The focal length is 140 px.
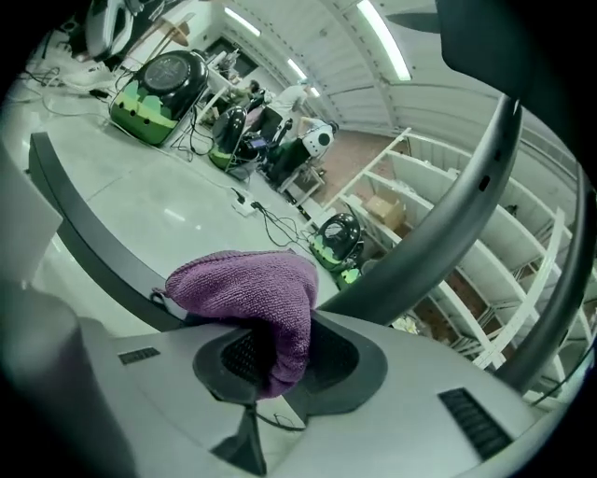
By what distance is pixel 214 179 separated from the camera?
643 mm

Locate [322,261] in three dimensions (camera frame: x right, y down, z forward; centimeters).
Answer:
(19.8, 16.0, 102.1)

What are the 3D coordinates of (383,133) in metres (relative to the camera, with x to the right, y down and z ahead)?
(1.939, -2.347, 2.363)

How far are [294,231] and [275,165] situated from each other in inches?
63.60

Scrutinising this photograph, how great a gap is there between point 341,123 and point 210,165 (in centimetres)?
451.9

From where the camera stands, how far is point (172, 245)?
23.6cm

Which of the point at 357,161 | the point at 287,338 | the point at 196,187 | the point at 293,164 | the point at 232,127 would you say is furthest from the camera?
the point at 357,161

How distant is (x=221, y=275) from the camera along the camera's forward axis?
0.078 m

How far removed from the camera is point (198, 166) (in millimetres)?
595

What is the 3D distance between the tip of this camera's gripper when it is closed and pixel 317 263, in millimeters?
905

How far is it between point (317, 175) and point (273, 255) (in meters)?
2.791

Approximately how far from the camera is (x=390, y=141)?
2.232 meters

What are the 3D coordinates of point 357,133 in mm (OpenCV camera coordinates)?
(1579, -2686, 2919)

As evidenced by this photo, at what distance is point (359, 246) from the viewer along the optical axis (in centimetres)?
109.9

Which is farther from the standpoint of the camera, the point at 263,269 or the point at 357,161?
the point at 357,161

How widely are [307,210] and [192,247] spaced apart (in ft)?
8.766

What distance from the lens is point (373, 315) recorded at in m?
0.093

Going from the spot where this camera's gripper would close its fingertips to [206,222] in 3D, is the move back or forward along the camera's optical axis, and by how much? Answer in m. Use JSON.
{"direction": "forward", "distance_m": 0.274}

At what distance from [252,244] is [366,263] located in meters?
0.750

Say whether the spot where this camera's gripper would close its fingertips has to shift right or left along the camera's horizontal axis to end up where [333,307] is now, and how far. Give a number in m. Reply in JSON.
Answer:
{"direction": "right", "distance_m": 0.040}

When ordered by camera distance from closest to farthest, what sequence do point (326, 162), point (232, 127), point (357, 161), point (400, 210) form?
point (232, 127) < point (400, 210) < point (357, 161) < point (326, 162)

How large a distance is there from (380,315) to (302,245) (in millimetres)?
935

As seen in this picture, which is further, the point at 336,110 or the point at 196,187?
the point at 336,110

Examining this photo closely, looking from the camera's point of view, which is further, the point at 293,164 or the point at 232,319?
the point at 293,164

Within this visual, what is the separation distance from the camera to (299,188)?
10.891 ft

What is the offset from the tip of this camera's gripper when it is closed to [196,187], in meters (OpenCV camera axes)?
(-0.373, -0.257, 0.355)

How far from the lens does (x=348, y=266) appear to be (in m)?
1.036
